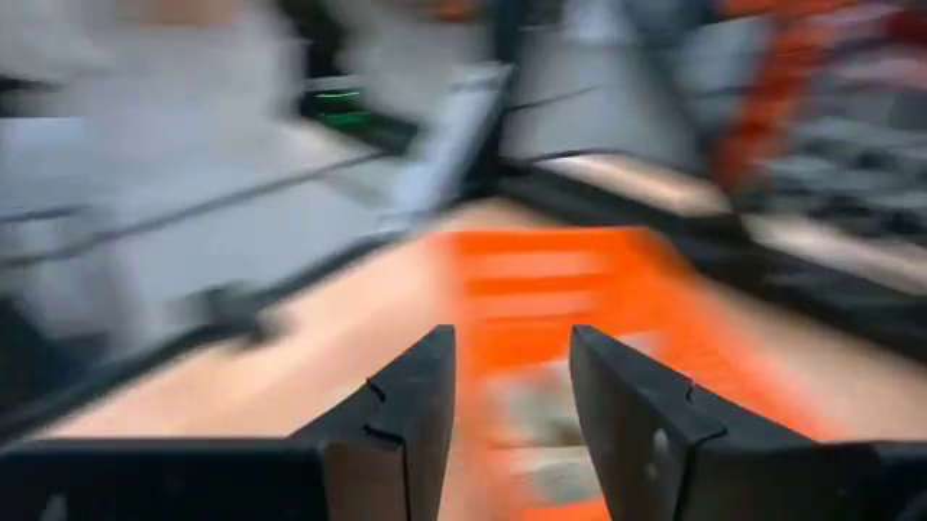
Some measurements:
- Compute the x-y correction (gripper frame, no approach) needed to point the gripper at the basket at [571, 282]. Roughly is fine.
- 5 cm right; 4 cm down
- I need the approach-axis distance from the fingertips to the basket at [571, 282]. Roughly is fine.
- 14 cm
